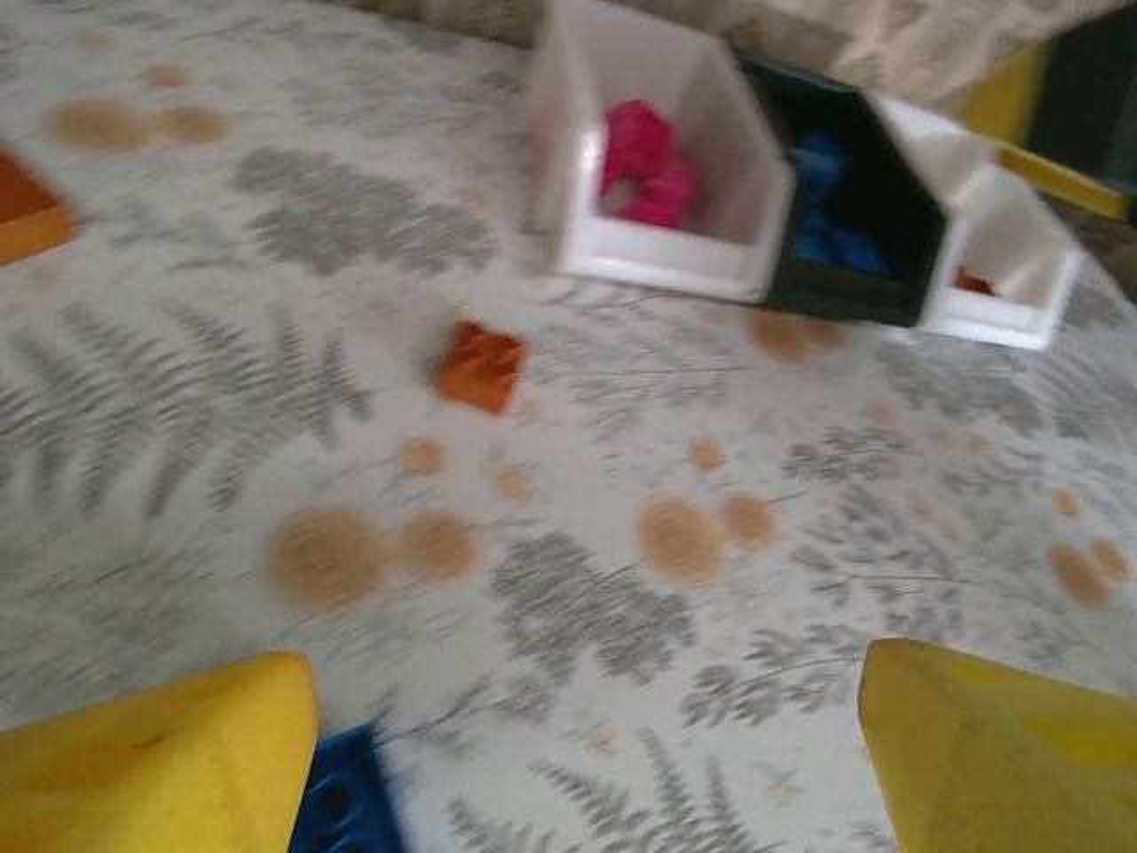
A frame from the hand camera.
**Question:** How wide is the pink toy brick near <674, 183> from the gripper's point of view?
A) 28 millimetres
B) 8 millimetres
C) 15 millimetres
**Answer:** A) 28 millimetres

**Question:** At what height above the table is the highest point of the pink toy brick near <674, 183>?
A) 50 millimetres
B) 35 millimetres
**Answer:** B) 35 millimetres

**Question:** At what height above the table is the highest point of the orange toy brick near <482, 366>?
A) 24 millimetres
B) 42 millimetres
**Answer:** A) 24 millimetres

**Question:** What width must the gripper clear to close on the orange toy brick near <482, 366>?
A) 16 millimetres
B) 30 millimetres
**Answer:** B) 30 millimetres

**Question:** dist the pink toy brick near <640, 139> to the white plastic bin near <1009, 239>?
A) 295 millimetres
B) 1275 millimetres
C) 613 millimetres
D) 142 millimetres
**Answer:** A) 295 millimetres

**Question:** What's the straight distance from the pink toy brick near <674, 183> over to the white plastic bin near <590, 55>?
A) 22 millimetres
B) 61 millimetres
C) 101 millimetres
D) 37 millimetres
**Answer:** C) 101 millimetres

